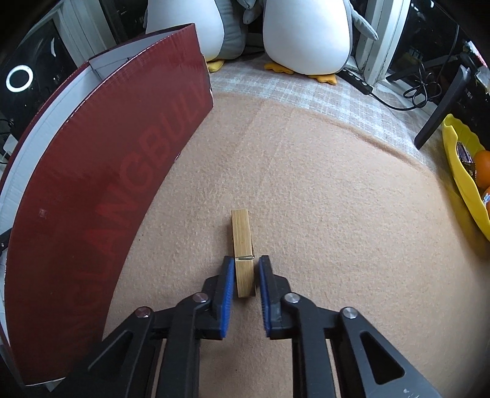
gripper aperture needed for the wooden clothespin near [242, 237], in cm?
1.2 centimetres.
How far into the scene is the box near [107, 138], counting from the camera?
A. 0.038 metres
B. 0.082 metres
B.
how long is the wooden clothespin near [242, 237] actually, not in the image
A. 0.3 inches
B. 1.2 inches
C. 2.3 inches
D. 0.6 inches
C.
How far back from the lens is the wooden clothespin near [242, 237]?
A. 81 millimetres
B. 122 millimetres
B.
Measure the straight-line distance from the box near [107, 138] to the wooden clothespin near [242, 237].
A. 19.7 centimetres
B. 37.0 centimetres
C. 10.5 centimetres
C.
